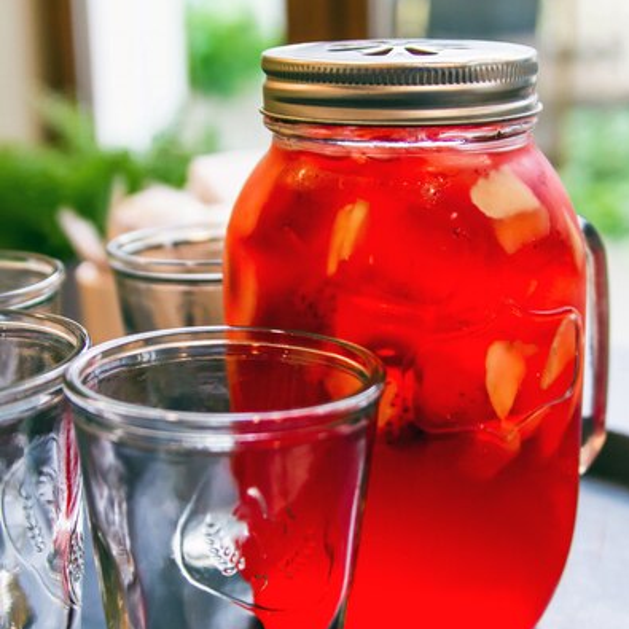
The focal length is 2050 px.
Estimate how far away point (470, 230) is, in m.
0.630
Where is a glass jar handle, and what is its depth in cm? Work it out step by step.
Position in the image: (594, 347)
Opposite edges: (588, 468), (594, 230)
Size in pixels = √((594 − 588)² + (468 − 230)²) = 238 px
Physical size ≈ 8.7 cm
Depth = focal length × physical size ÷ size in pixels = 2050 × 8.7 ÷ 238 = 74.9 cm
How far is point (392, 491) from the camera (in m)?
0.645
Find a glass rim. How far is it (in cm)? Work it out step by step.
Position in the image: (215, 421)
Opposite edges: (66, 386), (384, 379)
Size in pixels = √((384 − 66)² + (386 − 379)²) = 318 px
Physical size ≈ 9.0 cm
Depth = focal length × physical size ÷ size in pixels = 2050 × 9.0 ÷ 318 = 58.0 cm
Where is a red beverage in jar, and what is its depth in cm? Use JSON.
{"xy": [445, 351], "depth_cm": 63.2}
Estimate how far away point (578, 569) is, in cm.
75.8
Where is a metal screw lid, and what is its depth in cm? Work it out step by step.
Position in the image: (402, 82)
Opposite edges: (265, 82), (535, 78)
Size in pixels = √((535 − 265)² + (82 − 78)²) = 270 px
Physical size ≈ 8.2 cm
Depth = focal length × physical size ÷ size in pixels = 2050 × 8.2 ÷ 270 = 62.3 cm
